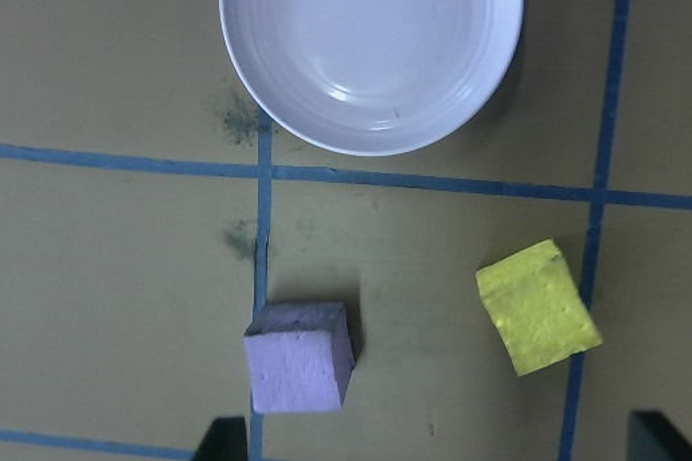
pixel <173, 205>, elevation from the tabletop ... 0.0 cm.
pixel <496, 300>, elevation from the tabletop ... 5.9 cm.
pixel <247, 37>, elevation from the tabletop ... 1.5 cm.
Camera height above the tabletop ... 44.5 cm.
